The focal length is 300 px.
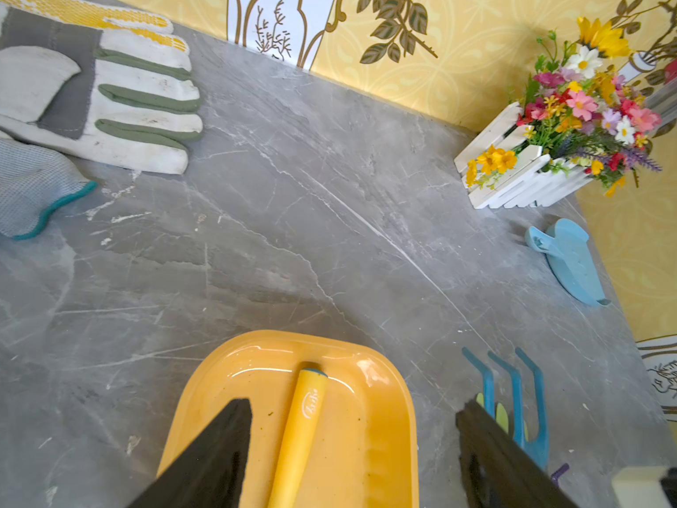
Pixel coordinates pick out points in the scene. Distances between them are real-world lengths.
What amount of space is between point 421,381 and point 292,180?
255mm

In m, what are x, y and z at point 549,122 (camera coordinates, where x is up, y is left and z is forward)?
(0.151, -0.259, 0.351)

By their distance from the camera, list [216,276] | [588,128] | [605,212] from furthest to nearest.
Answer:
[605,212]
[588,128]
[216,276]

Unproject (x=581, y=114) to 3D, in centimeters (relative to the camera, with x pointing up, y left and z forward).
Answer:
(14.6, -27.2, 31.7)

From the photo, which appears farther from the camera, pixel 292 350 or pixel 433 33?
pixel 433 33

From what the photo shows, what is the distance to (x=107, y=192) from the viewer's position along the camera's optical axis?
10.64 inches

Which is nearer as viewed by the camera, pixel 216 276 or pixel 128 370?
pixel 128 370

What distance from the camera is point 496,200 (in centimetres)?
45.0

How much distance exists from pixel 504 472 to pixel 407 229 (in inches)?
13.25

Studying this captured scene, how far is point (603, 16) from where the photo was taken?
1.323 ft

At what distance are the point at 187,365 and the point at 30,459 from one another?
0.10 m

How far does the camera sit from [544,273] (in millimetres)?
462

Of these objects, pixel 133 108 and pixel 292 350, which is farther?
pixel 133 108

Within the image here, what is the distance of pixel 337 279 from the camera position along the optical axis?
32.2 cm

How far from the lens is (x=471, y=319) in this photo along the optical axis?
371 mm

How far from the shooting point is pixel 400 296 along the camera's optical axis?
0.34m

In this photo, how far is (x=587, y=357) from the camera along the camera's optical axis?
1.395ft

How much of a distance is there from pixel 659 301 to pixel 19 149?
0.88 m

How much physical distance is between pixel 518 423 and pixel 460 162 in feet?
1.15

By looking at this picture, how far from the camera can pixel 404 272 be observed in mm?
359

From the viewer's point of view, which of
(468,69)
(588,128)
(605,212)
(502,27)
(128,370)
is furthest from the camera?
(605,212)

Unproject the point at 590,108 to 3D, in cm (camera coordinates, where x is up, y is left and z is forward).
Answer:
(15.3, -28.4, 31.9)

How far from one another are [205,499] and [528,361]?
42.0 centimetres
